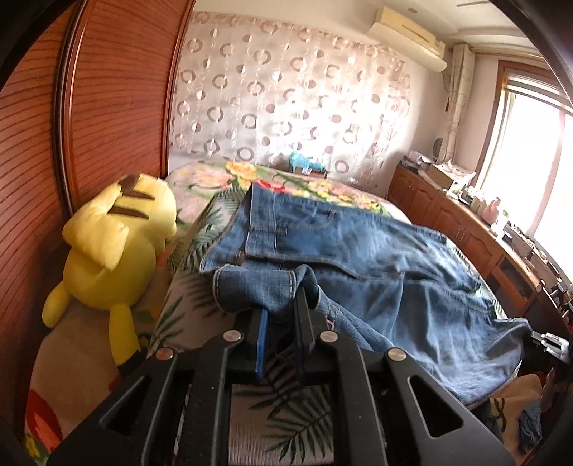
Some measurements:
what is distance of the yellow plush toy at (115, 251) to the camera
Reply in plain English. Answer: Judging by eye, the yellow plush toy at (115, 251) is 0.299 m from the camera.
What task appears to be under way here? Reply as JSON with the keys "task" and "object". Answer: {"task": "handling or arranging clothing on a bed", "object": "blue denim garments"}
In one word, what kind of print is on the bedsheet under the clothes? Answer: Leaves
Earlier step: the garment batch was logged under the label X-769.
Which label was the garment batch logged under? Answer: X-769
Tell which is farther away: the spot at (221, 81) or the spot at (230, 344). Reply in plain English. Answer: Out of the spot at (221, 81) and the spot at (230, 344), the one further from the camera is the spot at (221, 81).
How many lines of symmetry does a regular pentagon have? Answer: A regular pentagon has five lines of symmetry.
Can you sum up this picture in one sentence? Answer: Dark gripper fingers reach over a bed with blue denim clothing spread on it, in a bedroom with a big yellow plush on the left and wooden cabinets by the window on the right.
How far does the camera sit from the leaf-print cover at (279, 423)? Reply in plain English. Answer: Looking through the camera, the leaf-print cover at (279, 423) is about 0.133 m away.
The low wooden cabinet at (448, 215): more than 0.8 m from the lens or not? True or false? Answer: True
